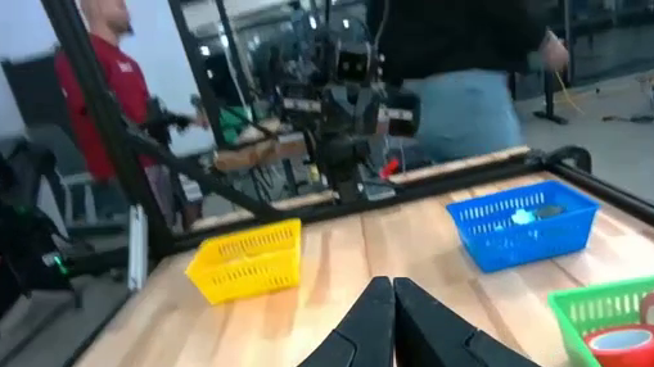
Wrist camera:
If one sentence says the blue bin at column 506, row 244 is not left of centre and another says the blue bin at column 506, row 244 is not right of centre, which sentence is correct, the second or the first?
the first
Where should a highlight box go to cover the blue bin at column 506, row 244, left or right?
right
